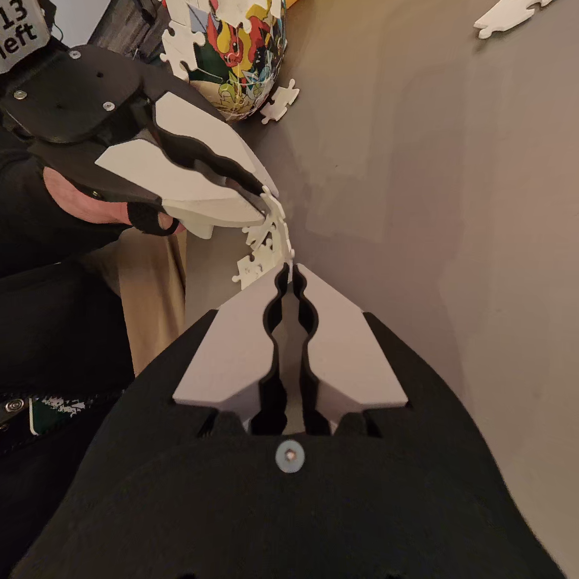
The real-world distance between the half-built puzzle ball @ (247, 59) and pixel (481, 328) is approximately 21.2 centimeters.
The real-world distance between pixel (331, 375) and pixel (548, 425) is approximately 9.4 centimeters.
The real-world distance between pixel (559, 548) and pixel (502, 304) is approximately 8.8 centimeters.
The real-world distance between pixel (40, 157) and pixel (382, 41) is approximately 22.1 centimeters.
